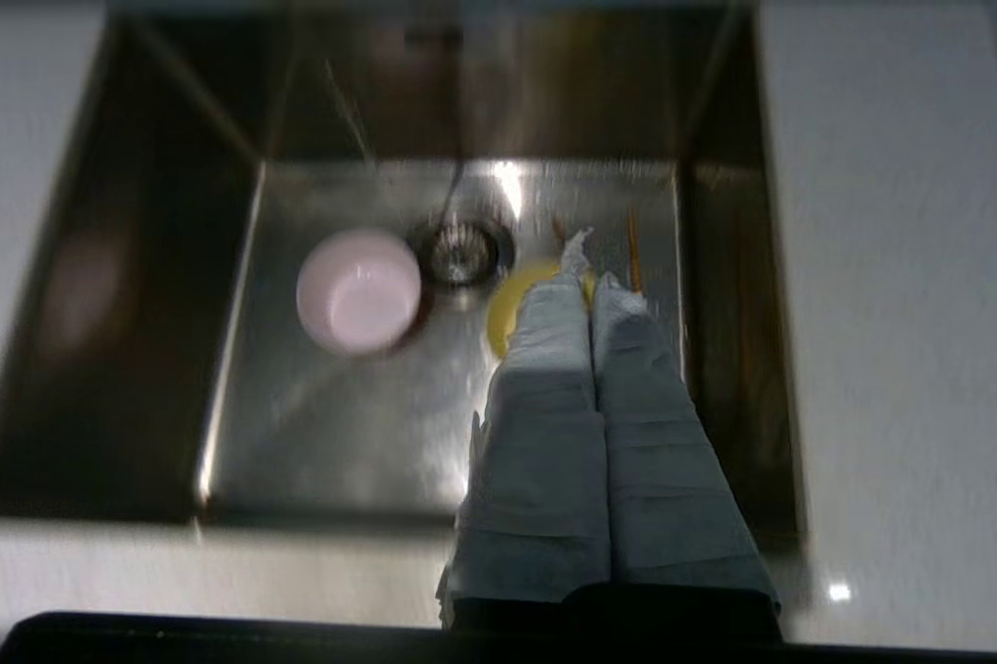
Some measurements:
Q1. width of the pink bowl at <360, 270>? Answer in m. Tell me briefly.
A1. Side to side, the width of the pink bowl at <360, 270> is about 0.124 m.

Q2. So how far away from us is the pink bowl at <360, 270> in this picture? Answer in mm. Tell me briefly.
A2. Along the camera's viewing axis, the pink bowl at <360, 270> is 616 mm out.

